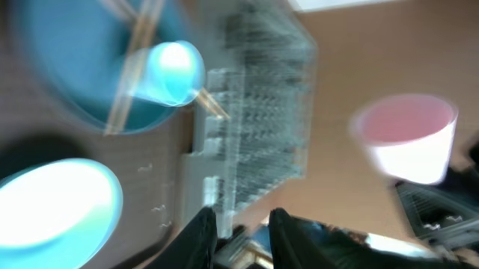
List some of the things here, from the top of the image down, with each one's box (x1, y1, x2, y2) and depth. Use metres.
- grey dish rack: [180, 0, 317, 237]; 0.660 m
- wooden chopsticks: [100, 0, 229, 135]; 0.346 m
- blue plate: [12, 0, 190, 134]; 0.277 m
- light blue cup: [134, 41, 205, 107]; 0.313 m
- light blue cup: [0, 158, 123, 269]; 0.268 m

